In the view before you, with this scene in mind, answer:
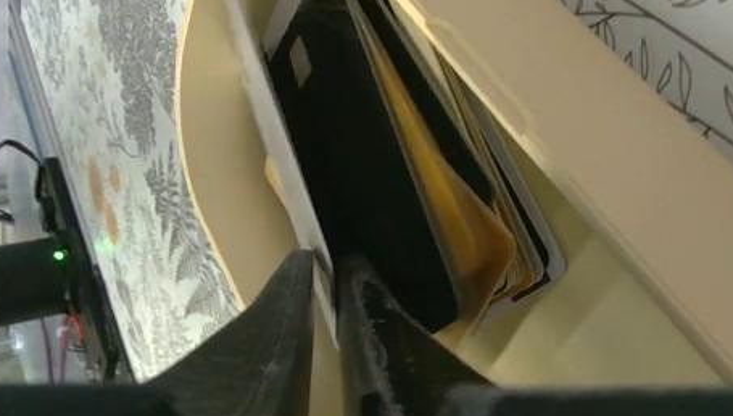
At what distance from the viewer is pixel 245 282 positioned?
0.183m

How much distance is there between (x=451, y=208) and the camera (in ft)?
0.434

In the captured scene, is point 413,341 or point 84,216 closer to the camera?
point 413,341

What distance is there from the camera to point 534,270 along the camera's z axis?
14.2cm

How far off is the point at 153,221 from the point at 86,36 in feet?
0.492

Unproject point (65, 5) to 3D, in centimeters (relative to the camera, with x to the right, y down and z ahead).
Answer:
(-21.5, -14.4, 47.9)

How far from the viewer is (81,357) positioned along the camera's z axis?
0.590 meters

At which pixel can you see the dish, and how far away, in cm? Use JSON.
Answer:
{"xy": [641, 168], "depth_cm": 9.7}

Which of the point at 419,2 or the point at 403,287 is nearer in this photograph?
the point at 419,2

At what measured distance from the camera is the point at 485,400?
0.040m

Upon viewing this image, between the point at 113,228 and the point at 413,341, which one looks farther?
the point at 113,228

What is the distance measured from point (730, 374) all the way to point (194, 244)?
278 mm

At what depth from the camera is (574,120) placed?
0.325ft

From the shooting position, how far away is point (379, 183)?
144 mm

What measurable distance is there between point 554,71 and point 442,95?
3.4 centimetres

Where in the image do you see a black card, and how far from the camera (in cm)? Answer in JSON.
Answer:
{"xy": [368, 134], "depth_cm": 14.5}

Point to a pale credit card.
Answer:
(290,160)

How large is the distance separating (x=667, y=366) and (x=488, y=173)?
0.047 meters

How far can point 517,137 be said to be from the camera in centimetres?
9.3

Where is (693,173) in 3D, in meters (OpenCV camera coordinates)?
(0.047, -0.005, 0.102)
